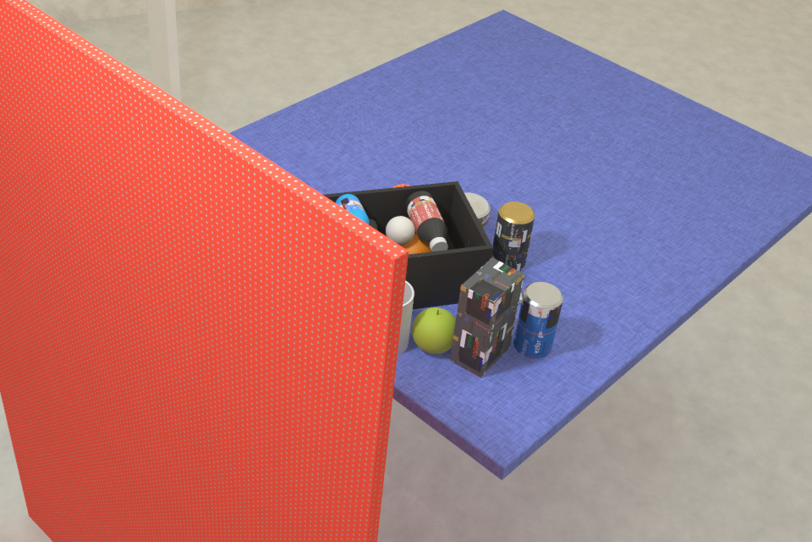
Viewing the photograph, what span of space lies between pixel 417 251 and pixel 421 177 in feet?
1.092

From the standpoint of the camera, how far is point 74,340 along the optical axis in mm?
1756

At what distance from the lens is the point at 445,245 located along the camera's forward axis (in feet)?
6.150

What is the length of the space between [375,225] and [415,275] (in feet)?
0.516

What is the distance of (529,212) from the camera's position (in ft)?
6.363

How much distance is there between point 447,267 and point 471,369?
0.188 metres

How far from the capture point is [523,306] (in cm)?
177.6

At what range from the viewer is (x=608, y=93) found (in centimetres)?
253.2

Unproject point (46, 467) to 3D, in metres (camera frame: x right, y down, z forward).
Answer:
(-0.723, 0.395, 2.168)

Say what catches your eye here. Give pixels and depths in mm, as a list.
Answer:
- bottle (427, 220): 1892 mm

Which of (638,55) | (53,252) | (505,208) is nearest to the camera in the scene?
(53,252)

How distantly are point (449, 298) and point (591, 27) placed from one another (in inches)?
113.95

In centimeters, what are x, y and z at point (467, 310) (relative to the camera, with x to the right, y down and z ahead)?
(9.8, 6.3, 171.7)

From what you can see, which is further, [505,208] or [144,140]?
[505,208]

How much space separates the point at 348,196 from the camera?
1.916 m

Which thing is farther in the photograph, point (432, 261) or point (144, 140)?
point (432, 261)

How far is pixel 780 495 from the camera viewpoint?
265.1 centimetres

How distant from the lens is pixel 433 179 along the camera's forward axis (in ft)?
7.237
